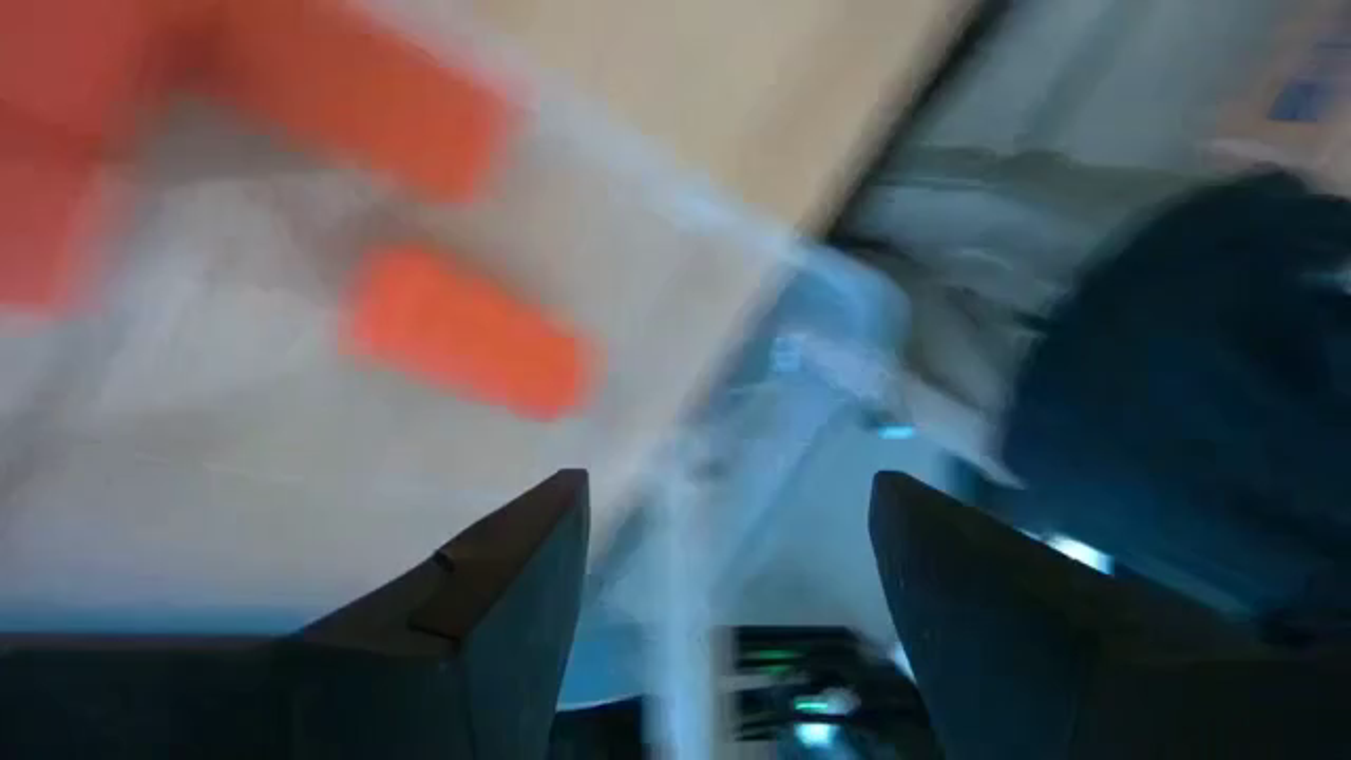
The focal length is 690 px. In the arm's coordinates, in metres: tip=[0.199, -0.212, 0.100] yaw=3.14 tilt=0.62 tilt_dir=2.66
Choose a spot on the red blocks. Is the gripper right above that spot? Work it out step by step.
Red blocks: at (467, 334)
Spot straight below the gripper: (487, 246)
Gap right in the image ≈ -0.010 m
Gap up in the image ≈ -0.025 m
Image right, in the arm's axes = (cos(yaw), sin(yaw)) = (cos(3.14), sin(3.14)) = (-1.000, 0.002)
Image up, in the arm's axes = (-sin(yaw), cos(yaw)) = (-0.002, -1.000)
Move = gap right * image right + gap up * image up = -0.010 * (-1.000, 0.002) + (-0.025) * (-0.002, -1.000) = (0.010, 0.025) m
Target = tip + move = (0.199, -0.212) + (0.010, 0.025) = (0.209, -0.187) m
Distance to move = sqrt(0.010^2 + 0.025^2) = 0.027 m
Lined up (within 0.02 m)? 0.027 >= 0.02, so no
